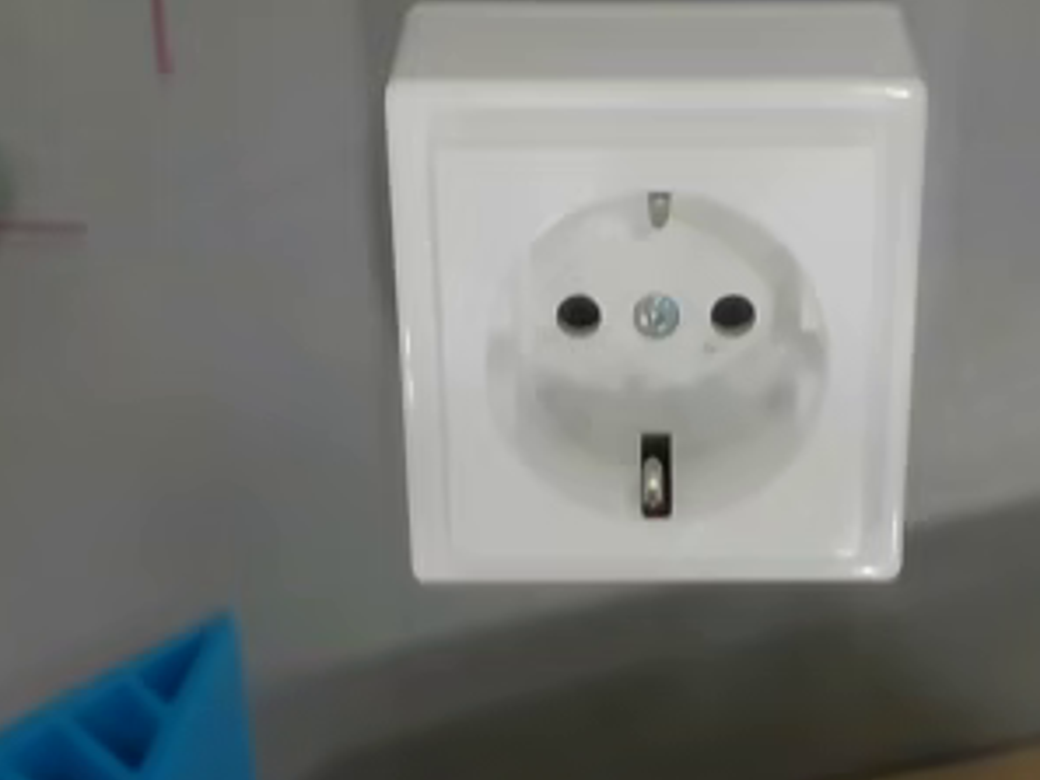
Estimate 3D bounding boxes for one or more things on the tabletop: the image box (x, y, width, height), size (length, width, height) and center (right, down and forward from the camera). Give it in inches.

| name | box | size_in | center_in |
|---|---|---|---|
| white power socket | [389, 3, 535, 578] | [2.4, 2.3, 2.0] | [0.7, -0.5, 10.6] |

